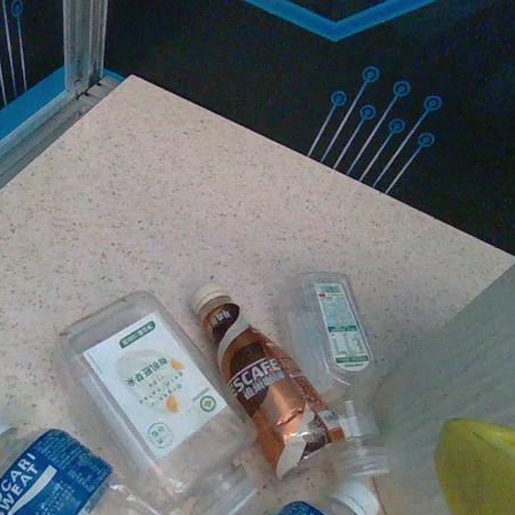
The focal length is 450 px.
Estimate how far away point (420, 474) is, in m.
0.300
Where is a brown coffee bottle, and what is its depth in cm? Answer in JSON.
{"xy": [269, 398], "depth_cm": 31.3}
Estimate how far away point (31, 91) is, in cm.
53.8
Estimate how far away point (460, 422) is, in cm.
8.5
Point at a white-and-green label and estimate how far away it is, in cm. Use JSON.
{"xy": [147, 385], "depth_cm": 30.1}
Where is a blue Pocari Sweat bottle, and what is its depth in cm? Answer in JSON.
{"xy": [37, 490], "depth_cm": 24.0}
